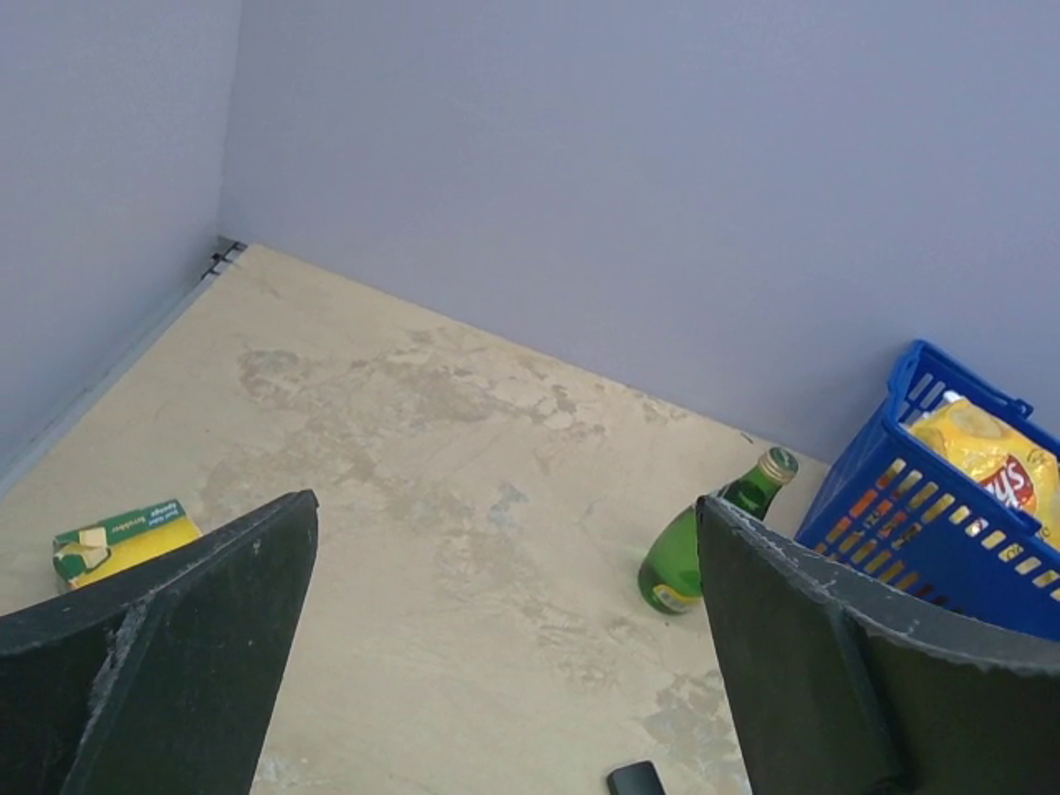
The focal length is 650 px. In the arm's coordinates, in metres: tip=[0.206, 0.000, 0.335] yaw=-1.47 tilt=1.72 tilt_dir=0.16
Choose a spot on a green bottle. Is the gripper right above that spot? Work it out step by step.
Green bottle: at (668, 578)
Where the gripper would land: below the picture
Offset right in the picture ≈ 0.246 m
Offset up in the picture ≈ 0.233 m
Picture right, in the arm's axes = (cos(yaw), sin(yaw)) = (cos(-1.47), sin(-1.47)) = (0.101, -0.995)
Picture up, in the arm's axes = (-sin(yaw), cos(yaw)) = (0.995, 0.101)
Move = offset right × picture right + offset up × picture up = 0.246 × (0.101, -0.995) + 0.233 × (0.995, 0.101) = (0.257, -0.221) m
Target = tip + move = (0.206, 0.000) + (0.257, -0.221) = (0.463, -0.221) m
Distance to move = √(0.257² + (-0.221)²) = 0.339 m
Lined up (within 0.02 m)? 0.339 ≥ 0.02, so no
